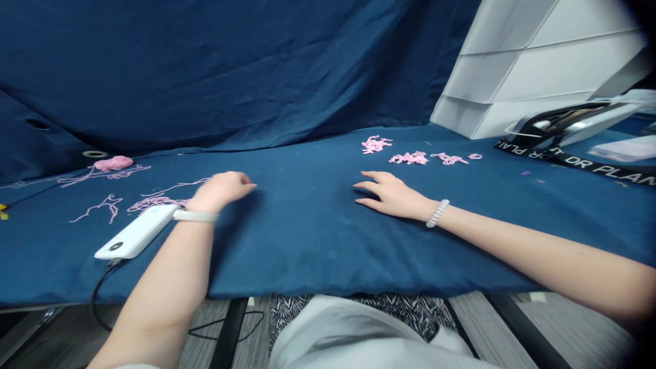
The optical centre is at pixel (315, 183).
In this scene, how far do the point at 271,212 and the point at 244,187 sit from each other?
0.09 m

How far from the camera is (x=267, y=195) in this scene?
395 millimetres

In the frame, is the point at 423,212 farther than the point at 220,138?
No

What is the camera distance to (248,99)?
0.56 metres

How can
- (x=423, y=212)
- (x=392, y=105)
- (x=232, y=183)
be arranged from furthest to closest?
(x=392, y=105)
(x=232, y=183)
(x=423, y=212)

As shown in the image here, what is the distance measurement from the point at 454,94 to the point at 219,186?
0.74 meters

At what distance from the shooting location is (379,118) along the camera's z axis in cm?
65.2

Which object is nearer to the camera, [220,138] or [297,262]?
[297,262]

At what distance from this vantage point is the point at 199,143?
70.2 centimetres

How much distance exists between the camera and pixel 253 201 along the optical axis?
382mm

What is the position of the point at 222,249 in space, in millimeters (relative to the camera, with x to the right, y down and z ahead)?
(-163, 154, 283)

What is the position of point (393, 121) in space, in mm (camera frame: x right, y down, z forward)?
(311, -331, 638)

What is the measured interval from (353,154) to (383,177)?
23.6 centimetres

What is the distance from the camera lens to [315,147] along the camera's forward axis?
0.61 m

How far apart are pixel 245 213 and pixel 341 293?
0.26m

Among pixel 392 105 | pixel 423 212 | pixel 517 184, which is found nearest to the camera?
pixel 423 212

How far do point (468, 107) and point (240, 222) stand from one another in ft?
2.43

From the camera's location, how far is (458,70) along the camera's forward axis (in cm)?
47.6

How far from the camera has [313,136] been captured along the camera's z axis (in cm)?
64.5

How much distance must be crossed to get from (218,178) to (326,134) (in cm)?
50.3

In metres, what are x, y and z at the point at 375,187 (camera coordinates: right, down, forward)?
(0.110, 0.008, 0.295)

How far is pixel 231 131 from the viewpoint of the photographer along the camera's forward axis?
65.3cm
